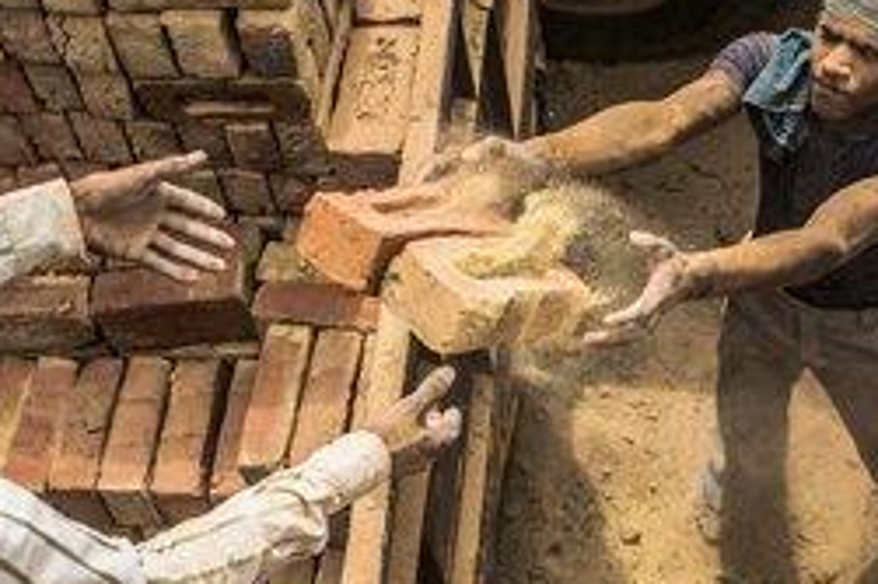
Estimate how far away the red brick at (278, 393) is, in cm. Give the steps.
Edges: (291, 325), (252, 481)
True span: about 41.2 cm
Span in the image = sqrt((291 - 252)^2 + (481 - 325)^2) = 161 px
Focal length: about 1670 px
Distance = focal length * true span / span in the image = 1670 * 41.2 / 161 = 427.4 cm
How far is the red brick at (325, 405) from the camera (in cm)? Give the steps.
Edges: (328, 329), (295, 464)
True span: about 35.5 cm
Span in the image = sqrt((328 - 295)^2 + (464 - 329)^2) = 139 px
Distance = focal length * true span / span in the image = 1670 * 35.5 / 139 = 426.5 cm
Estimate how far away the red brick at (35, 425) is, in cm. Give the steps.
Edges: (59, 358), (21, 485)
True span: about 35.6 cm
Span in the image = sqrt((59 - 21)^2 + (485 - 358)^2) = 133 px
Distance = focal length * true span / span in the image = 1670 * 35.6 / 133 = 447.0 cm
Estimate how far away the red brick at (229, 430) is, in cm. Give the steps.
Edges: (243, 358), (219, 501)
True span: about 38.0 cm
Span in the image = sqrt((243 - 219)^2 + (501 - 358)^2) = 145 px
Distance = focal length * true span / span in the image = 1670 * 38.0 / 145 = 437.7 cm
